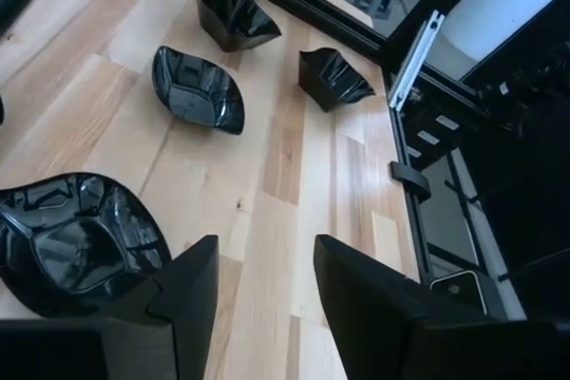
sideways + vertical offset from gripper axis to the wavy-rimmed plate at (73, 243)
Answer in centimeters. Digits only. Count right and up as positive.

[-10.1, -3.5]

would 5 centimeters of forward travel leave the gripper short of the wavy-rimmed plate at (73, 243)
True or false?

True

